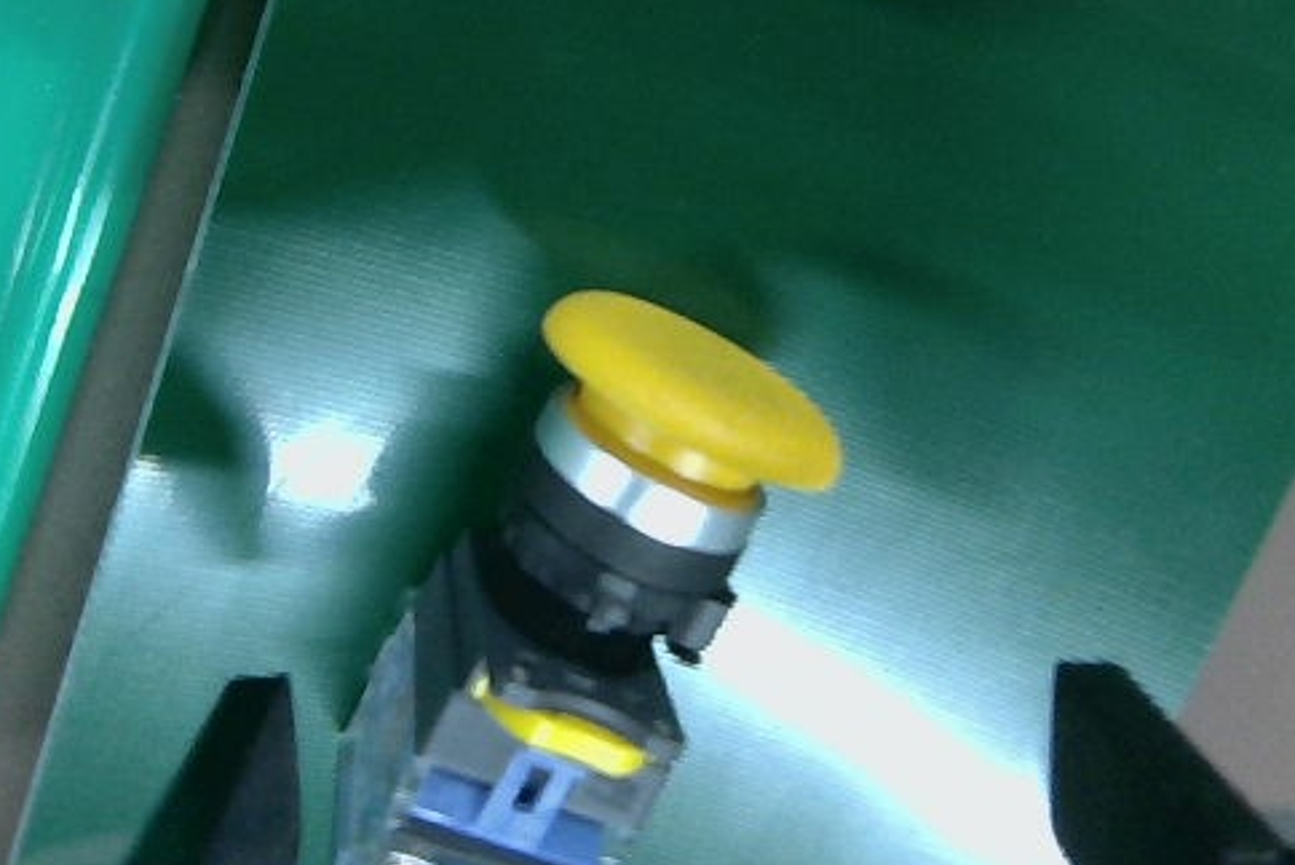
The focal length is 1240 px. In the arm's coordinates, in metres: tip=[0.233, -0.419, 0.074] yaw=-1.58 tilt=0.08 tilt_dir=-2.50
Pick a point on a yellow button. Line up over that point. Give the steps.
Yellow button: at (670, 389)
Spot straight below the gripper: (664, 697)
Offset right in the image ≈ 0.000 m
Offset up in the image ≈ 0.045 m
Image right, in the arm's axes = (cos(yaw), sin(yaw)) = (cos(-1.58), sin(-1.58)) = (-0.009, -1.000)
Image up, in the arm's axes = (-sin(yaw), cos(yaw)) = (1.000, -0.009)
Move = offset right * image right + offset up * image up = 0.000 * (-0.009, -1.000) + 0.045 * (1.000, -0.009) = (0.045, 0.000) m
Target = tip + move = (0.233, -0.419) + (0.045, 0.000) = (0.278, -0.419) m
Distance to move = sqrt(0.045^2 + 0.000^2) = 0.045 m
Lined up already (within 0.02 m)? 0.045 >= 0.02, so no
